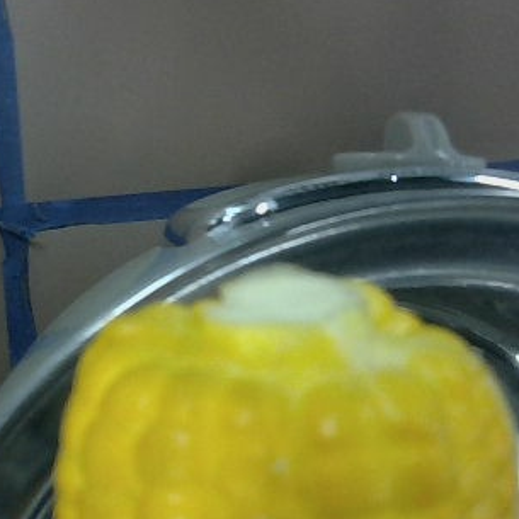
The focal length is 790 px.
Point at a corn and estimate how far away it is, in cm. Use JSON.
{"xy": [286, 482], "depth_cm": 9.6}
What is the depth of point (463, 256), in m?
0.17
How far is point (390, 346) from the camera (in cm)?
11.0
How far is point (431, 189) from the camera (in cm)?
16.3
